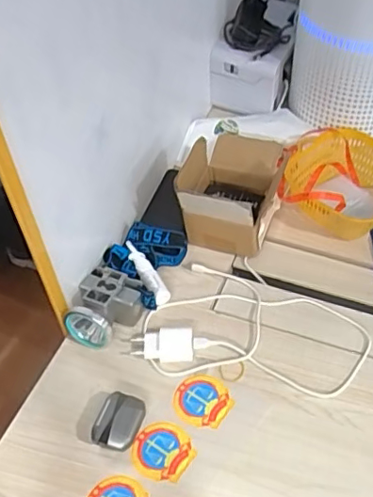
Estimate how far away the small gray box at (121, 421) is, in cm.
57.8
